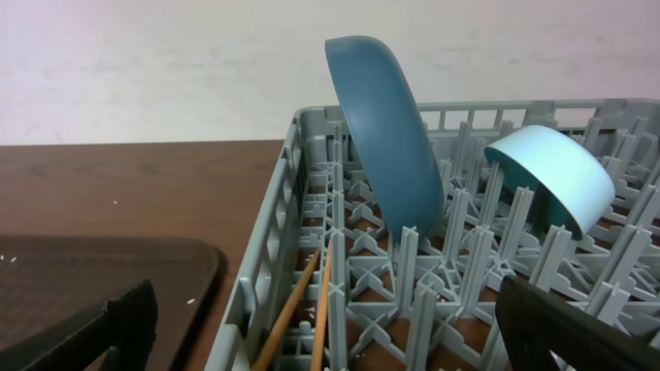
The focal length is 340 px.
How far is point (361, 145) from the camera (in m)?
0.224
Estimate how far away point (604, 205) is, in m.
0.278
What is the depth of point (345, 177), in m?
0.448
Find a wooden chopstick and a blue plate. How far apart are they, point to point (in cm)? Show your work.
Wooden chopstick: at (320, 355), depth: about 23.4 cm
Blue plate: at (376, 101), depth: about 22.7 cm
Gap in the image plane: about 18.0 cm
Depth gap = 23.4 - 22.7 = 0.7 cm
Total distance = sqrt(gap in the image plane^2 + depth gap^2) = sqrt(18.0^2 + 0.7^2) = 18.0 cm
